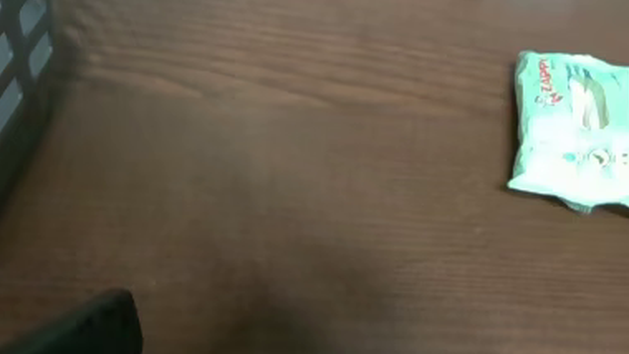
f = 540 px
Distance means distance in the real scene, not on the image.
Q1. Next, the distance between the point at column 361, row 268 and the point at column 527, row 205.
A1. about 10cm

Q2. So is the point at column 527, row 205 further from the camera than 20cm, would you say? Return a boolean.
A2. true

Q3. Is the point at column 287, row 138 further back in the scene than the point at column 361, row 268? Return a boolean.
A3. true

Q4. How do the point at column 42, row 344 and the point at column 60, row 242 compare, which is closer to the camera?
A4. the point at column 42, row 344

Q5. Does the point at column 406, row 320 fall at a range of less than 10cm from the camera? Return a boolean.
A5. false

